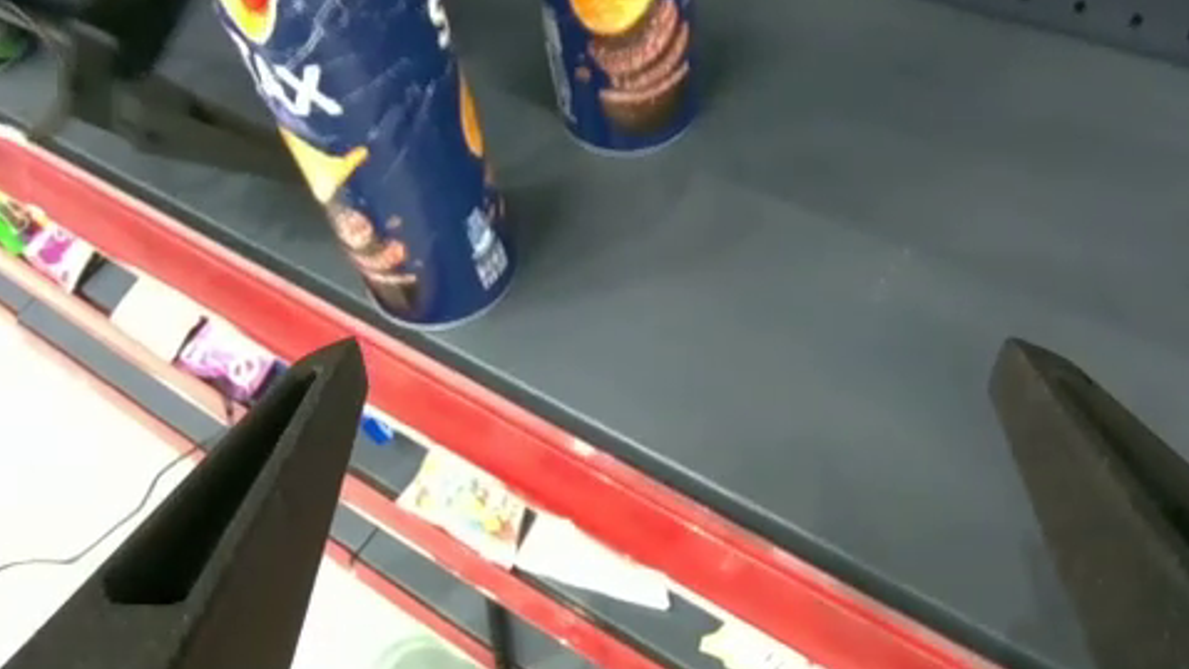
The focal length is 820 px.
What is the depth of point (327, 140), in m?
0.241
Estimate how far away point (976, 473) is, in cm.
28.0
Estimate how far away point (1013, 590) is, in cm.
25.9
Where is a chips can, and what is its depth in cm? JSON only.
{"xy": [334, 18], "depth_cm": 20.9}
